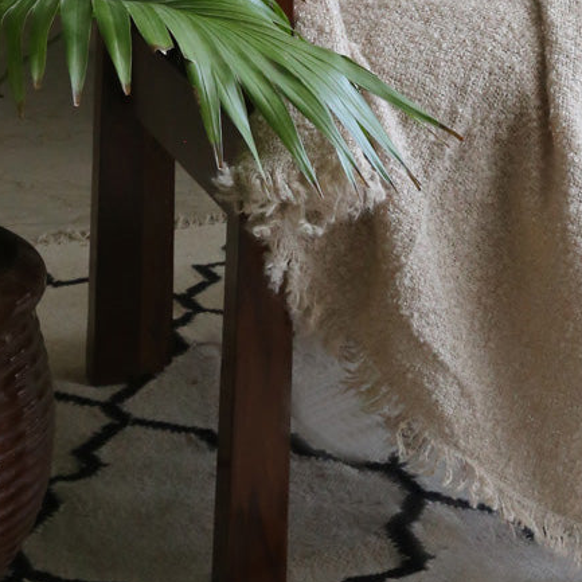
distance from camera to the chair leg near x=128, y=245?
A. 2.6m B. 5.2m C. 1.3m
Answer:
A
